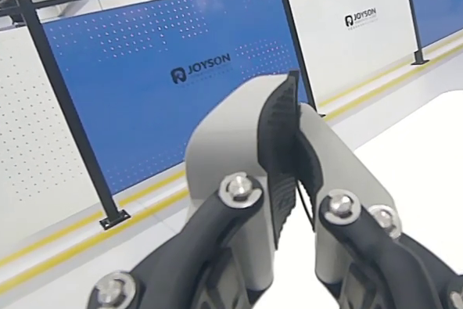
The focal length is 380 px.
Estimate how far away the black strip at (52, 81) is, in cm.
179.7
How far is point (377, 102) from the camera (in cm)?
275.5
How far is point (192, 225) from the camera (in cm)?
8.6
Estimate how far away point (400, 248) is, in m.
0.079
